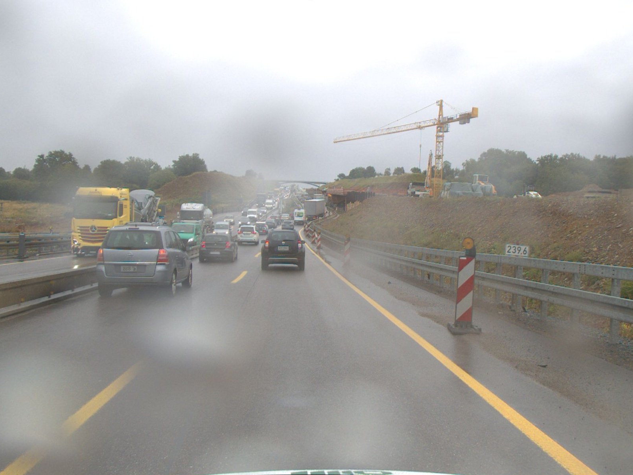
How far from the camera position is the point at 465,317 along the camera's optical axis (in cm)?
1054

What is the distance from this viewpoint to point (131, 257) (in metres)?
13.8

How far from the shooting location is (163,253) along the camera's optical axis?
45.9 ft

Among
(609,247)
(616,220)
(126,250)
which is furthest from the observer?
(616,220)

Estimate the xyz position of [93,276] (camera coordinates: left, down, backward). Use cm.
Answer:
(487, 80, -1392)

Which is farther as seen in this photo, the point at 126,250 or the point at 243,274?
the point at 243,274

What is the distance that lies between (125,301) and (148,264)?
932 mm

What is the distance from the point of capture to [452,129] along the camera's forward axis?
34.4 feet

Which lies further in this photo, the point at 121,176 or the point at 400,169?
the point at 121,176

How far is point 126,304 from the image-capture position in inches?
545

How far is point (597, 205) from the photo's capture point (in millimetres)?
28906

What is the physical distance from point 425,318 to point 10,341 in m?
6.30

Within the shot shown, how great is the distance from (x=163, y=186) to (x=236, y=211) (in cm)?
1153

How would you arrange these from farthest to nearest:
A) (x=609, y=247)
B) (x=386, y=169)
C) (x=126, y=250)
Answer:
(x=386, y=169), (x=609, y=247), (x=126, y=250)

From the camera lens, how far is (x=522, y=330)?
1037cm

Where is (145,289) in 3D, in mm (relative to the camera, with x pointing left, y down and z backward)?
(3726, 1070, -13851)

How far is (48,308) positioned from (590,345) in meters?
9.49

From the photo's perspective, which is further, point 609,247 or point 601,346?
point 609,247

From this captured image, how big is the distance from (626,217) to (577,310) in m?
17.0

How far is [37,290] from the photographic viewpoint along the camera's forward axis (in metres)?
12.5

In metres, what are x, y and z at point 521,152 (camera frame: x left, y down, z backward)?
(-3.30, -1.30, -10.34)

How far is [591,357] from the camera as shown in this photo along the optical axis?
837cm

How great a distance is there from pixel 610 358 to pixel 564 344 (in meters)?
1.23
